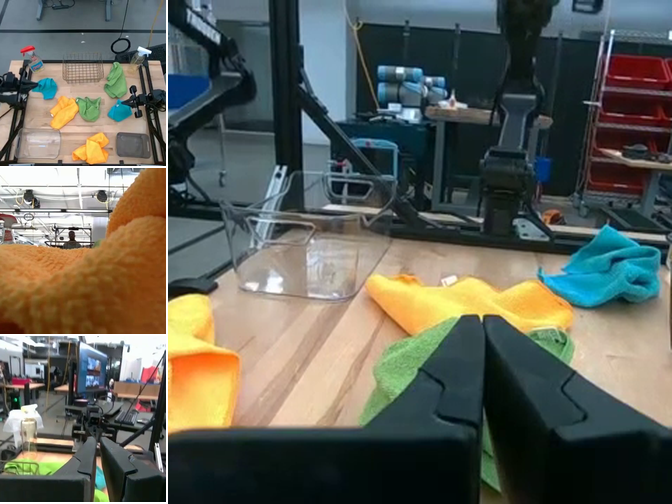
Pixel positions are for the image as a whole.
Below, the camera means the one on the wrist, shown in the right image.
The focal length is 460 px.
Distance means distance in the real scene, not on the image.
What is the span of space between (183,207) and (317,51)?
390.1 cm

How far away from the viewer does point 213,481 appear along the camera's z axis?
0.04 meters

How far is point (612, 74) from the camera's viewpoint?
3633 millimetres

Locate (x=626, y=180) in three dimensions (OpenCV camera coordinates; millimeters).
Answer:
(1715, -598, 3674)

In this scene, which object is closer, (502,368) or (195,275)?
(502,368)

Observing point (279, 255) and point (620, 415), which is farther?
point (279, 255)

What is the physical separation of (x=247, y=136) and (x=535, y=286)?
4995 millimetres

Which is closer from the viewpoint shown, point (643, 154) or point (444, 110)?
point (444, 110)

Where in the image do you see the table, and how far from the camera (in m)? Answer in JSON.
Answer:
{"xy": [305, 357], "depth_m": 0.422}

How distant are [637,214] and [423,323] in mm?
2223

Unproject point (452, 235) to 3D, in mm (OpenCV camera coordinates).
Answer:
(56, -27, 756)

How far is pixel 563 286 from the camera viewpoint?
581mm

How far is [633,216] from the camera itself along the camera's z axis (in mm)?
2293

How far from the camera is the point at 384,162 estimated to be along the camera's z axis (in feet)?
8.75

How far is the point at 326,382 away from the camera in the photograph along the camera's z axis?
39.0 cm

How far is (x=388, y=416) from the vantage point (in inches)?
2.40

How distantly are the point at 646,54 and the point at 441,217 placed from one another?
363.6 cm

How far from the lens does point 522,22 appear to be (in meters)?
0.60
